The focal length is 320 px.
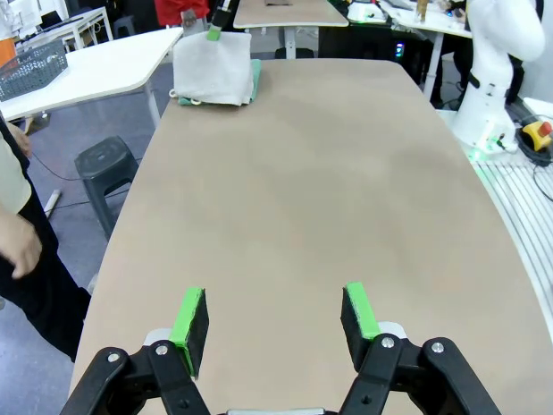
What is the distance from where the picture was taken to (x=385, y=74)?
76.3cm

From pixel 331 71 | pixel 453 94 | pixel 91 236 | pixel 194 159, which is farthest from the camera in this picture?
pixel 453 94

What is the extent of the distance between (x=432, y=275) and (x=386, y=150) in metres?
0.25

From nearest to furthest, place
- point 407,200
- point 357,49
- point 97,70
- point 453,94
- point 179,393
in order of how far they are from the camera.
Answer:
point 179,393, point 407,200, point 97,70, point 357,49, point 453,94

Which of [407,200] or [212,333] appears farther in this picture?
[407,200]

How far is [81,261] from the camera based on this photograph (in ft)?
4.85

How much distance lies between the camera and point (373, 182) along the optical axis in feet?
1.61

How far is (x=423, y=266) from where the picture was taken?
1.252ft

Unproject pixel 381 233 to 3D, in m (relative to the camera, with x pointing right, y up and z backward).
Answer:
(0.141, -0.035, -0.421)

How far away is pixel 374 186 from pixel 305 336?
0.846ft

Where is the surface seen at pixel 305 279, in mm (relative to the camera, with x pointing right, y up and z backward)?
(35, -86, -380)

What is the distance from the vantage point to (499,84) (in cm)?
62.5

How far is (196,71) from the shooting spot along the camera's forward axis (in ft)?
2.07

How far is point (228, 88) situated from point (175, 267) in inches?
15.85

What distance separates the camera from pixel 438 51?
5.451ft

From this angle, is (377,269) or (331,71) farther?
(331,71)

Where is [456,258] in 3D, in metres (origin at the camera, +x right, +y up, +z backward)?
(0.242, -0.068, -0.385)

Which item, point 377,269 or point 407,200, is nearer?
point 377,269

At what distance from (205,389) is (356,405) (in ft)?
0.90

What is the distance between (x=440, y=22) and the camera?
1535 mm

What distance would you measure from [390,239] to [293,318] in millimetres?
171

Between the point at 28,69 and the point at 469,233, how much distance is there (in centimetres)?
139.2

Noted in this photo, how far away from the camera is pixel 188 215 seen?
1.502 ft
